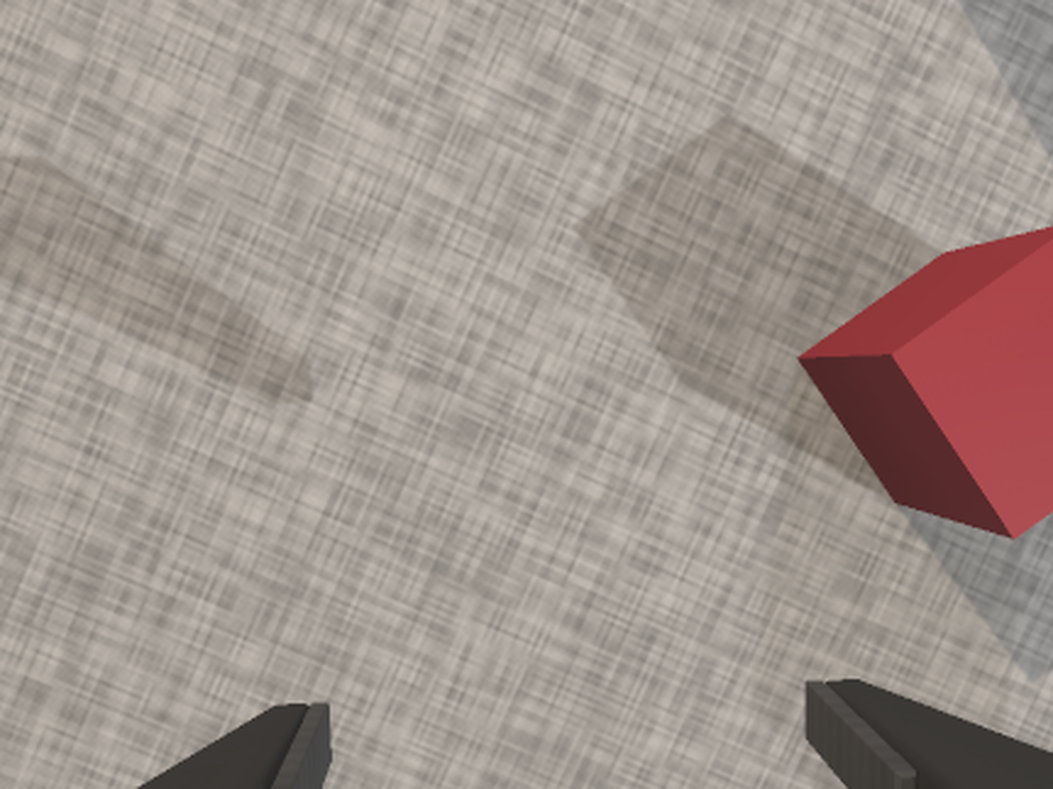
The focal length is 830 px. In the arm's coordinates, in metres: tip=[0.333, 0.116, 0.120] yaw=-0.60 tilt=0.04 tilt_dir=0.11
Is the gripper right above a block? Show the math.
Block: at (985, 379)
Going straight down, the gripper lands at: (529, 593)
Gap right in the picture ≈ 0.073 m
Gap up in the picture ≈ 0.042 m
Picture right, in the arm's axes = (cos(yaw), sin(yaw)) = (cos(-0.60), sin(-0.60)) = (0.825, -0.565)
Picture up, in the arm's axes = (-sin(yaw), cos(yaw)) = (0.565, 0.825)
Move = gap right * picture right + gap up * picture up = 0.073 * (0.825, -0.565) + 0.042 * (0.565, 0.825) = (0.084, -0.007) m
New position = tip + move = (0.333, 0.116) + (0.084, -0.007) = (0.417, 0.109) m
Distance to move = sqrt(0.084^2 + (-0.007)^2) = 0.084 m
Lined up (within 0.02 m)? 0.084 >= 0.02, so no
